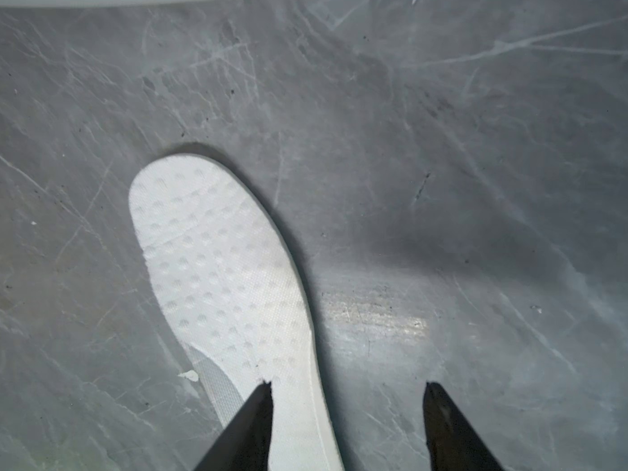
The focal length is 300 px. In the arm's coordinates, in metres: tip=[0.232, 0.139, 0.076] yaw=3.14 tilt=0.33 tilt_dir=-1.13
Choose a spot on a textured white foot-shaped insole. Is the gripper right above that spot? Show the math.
Textured white foot-shaped insole: at (221, 269)
Spot straight below the gripper: (370, 308)
Offset right in the picture ≈ -0.081 m
Offset up in the picture ≈ 0.018 m
Picture right, in the arm's axes = (cos(yaw), sin(yaw)) = (cos(3.14), sin(3.14)) = (-1.000, 0.002)
Picture up, in the arm's axes = (-sin(yaw), cos(yaw)) = (-0.002, -1.000)
Move = offset right × picture right + offset up × picture up = -0.081 × (-1.000, 0.002) + 0.018 × (-0.002, -1.000) = (0.081, -0.018) m
New position = tip + move = (0.232, 0.139) + (0.081, -0.018) = (0.313, 0.121) m
Length of the move = √(0.081² + (-0.018)²) = 0.083 m
Lined up (within 0.02 m)? 0.083 ≥ 0.02, so no
